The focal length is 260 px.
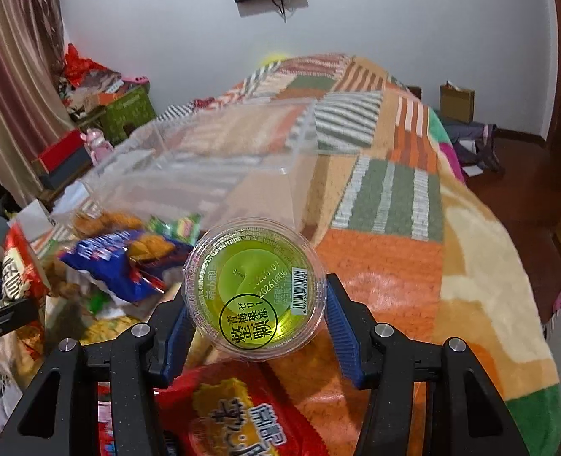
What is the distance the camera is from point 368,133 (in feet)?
1.243

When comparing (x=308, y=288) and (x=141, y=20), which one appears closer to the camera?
(x=308, y=288)

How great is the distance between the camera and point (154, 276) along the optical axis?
0.176 metres

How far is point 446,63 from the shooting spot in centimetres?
113.2

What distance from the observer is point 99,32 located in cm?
121.2

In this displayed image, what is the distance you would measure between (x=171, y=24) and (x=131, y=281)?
1.844 metres

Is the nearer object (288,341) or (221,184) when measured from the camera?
(288,341)

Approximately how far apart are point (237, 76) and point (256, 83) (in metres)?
1.082

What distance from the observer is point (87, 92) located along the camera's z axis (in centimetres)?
135.9

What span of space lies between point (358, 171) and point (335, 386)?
224 millimetres

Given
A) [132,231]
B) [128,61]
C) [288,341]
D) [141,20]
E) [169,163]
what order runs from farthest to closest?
1. [128,61]
2. [141,20]
3. [169,163]
4. [132,231]
5. [288,341]

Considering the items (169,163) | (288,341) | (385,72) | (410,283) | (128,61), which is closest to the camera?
(288,341)

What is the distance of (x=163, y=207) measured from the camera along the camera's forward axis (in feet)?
0.800

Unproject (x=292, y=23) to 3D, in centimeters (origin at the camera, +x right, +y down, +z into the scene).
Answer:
(10.1, -118.9, 118.2)

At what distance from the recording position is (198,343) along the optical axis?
0.155m

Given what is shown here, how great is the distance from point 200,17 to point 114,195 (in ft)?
5.321

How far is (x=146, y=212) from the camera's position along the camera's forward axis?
0.849 ft

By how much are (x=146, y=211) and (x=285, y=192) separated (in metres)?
0.161

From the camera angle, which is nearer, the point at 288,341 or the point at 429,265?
the point at 288,341

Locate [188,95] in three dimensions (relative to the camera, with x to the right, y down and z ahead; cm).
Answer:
(-64.9, -95.2, 162.5)

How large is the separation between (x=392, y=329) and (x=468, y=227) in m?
0.192

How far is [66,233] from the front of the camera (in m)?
0.313

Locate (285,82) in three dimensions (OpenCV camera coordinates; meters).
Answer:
(0.019, -0.358, 0.577)
